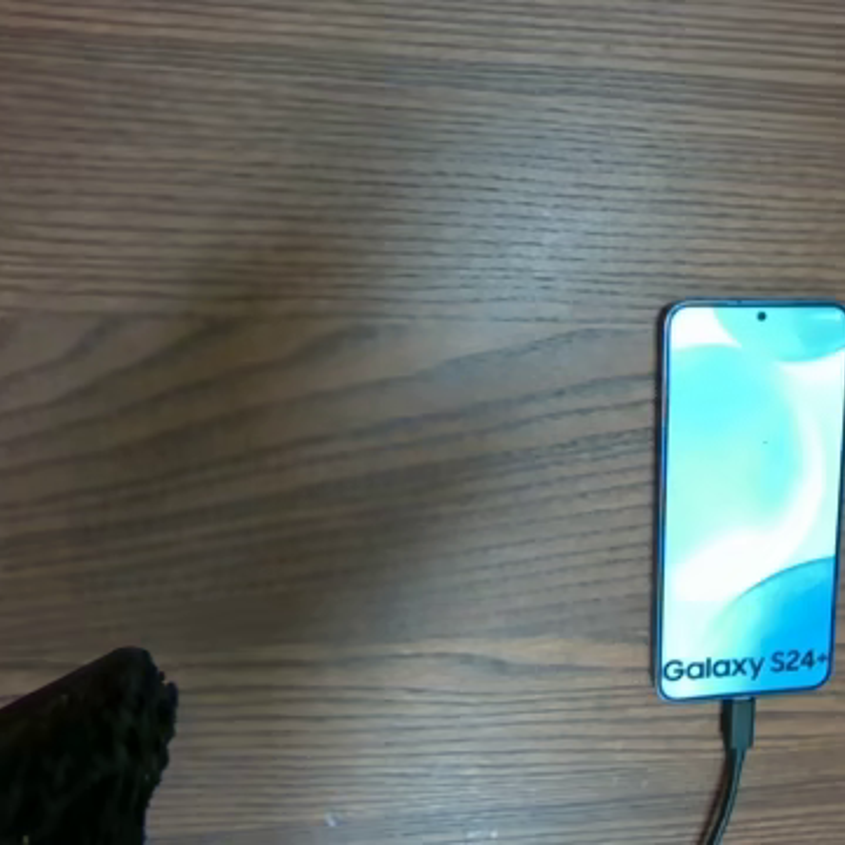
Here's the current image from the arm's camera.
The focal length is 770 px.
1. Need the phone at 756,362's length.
6.2 in
